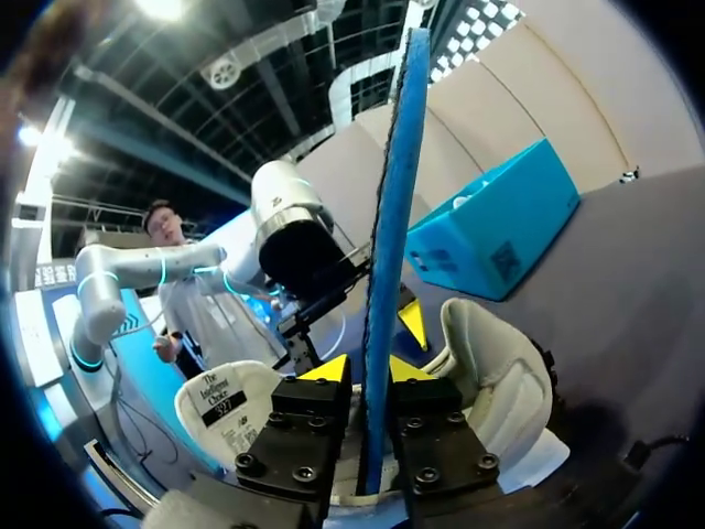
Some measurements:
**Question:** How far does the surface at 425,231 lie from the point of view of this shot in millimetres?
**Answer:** 378

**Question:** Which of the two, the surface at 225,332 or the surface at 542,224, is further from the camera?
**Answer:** surface at 225,332

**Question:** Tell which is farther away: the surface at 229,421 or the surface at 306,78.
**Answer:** surface at 306,78

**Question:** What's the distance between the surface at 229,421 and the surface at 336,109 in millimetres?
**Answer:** 6261

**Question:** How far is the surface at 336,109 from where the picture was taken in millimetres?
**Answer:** 4752

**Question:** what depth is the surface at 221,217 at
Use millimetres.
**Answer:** 5439

